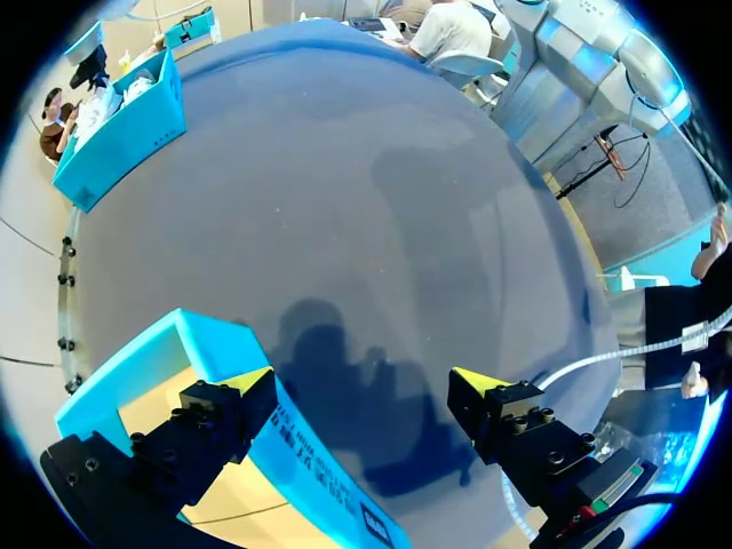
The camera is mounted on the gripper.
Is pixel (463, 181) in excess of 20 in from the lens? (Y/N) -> N
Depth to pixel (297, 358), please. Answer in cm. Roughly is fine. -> 25 cm
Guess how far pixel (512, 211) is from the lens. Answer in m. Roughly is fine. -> 0.36 m
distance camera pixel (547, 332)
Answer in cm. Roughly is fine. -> 31 cm
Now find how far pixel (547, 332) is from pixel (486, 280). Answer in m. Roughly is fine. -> 0.16 m
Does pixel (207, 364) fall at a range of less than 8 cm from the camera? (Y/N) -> N
